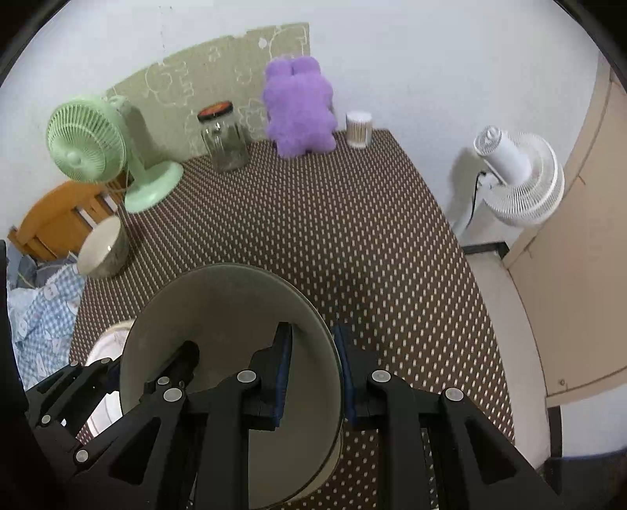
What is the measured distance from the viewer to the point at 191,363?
0.127 m

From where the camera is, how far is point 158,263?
0.341 meters

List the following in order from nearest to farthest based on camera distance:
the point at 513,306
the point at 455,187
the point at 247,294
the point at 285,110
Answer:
the point at 247,294, the point at 285,110, the point at 455,187, the point at 513,306

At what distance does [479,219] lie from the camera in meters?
0.881

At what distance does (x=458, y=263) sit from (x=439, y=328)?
0.108 metres

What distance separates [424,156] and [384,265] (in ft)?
1.596

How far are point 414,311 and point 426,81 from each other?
537mm

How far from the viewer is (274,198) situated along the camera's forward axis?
1.288 feet

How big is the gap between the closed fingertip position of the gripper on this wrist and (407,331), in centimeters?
17.4

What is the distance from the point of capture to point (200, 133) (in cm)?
47.5

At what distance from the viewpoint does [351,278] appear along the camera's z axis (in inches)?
11.84

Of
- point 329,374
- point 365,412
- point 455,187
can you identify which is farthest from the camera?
point 455,187

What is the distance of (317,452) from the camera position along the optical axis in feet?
0.246

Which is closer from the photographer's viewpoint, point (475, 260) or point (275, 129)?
point (275, 129)

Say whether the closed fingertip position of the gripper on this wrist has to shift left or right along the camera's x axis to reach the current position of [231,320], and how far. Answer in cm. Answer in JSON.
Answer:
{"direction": "left", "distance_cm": 4.6}

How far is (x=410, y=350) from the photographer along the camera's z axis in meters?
0.246

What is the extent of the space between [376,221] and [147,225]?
0.424 metres

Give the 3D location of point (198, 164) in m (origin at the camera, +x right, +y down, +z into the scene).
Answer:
(-0.266, -0.239, 0.490)

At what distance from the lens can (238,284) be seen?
123 millimetres

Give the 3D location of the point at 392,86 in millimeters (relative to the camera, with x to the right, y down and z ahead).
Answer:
(191, -418, 425)

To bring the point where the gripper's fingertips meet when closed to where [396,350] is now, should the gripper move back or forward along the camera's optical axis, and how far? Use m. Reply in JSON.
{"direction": "forward", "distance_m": 0.118}

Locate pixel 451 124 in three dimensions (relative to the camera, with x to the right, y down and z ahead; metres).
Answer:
(0.387, -0.391, 0.500)

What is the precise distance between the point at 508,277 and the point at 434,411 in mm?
1426

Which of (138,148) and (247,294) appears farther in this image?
(138,148)

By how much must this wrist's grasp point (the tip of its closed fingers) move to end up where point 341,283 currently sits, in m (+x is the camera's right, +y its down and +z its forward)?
(0.037, -0.015, 0.170)

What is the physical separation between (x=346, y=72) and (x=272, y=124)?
21.1 cm

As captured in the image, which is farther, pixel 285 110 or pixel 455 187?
pixel 455 187
